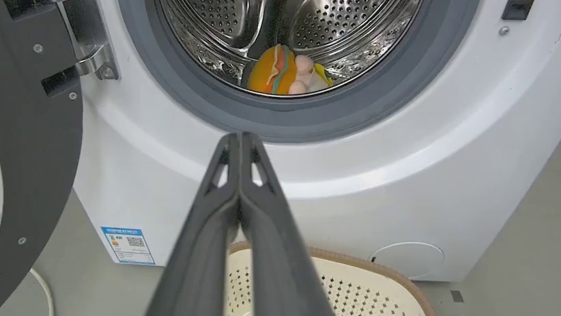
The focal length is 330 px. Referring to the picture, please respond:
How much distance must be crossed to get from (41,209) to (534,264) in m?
0.81

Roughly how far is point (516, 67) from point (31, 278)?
2.727ft

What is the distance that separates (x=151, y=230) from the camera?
544mm

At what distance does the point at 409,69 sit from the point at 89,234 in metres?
0.68

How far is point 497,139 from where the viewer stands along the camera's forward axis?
398 millimetres

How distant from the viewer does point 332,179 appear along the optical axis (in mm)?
466

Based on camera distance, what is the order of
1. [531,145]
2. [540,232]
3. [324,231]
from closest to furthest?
[531,145], [324,231], [540,232]

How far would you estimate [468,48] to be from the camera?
1.154ft

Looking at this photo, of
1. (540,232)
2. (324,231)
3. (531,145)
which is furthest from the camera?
(540,232)

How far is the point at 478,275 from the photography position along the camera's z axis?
0.65m

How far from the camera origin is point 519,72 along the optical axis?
35.8 cm

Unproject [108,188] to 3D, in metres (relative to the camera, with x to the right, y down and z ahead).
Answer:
(-0.257, 0.046, 0.484)

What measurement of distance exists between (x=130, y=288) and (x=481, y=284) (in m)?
0.64

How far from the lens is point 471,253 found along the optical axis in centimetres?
54.7

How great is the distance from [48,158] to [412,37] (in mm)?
408

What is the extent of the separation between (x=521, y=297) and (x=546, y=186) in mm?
308

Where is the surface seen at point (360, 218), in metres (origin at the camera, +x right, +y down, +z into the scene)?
(0.112, 0.085, 0.494)

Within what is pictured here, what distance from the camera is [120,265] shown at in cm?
64.1

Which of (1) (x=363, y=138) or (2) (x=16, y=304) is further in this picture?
(2) (x=16, y=304)

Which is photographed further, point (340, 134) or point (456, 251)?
point (456, 251)

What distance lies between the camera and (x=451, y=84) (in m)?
0.38

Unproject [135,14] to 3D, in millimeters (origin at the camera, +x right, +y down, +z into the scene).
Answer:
(-152, -151, 335)

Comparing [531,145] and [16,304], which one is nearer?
[531,145]
